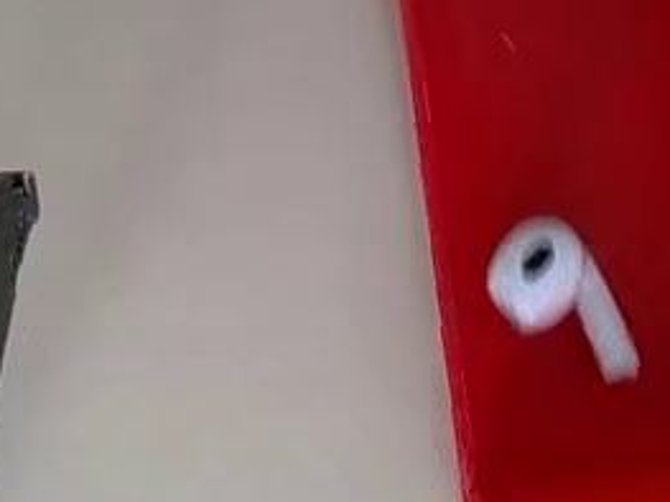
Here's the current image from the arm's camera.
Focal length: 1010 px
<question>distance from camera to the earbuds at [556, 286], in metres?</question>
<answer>0.222</answer>
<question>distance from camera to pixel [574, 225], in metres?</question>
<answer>0.234</answer>
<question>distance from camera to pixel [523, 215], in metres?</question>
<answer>0.233</answer>
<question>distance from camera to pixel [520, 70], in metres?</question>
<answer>0.238</answer>
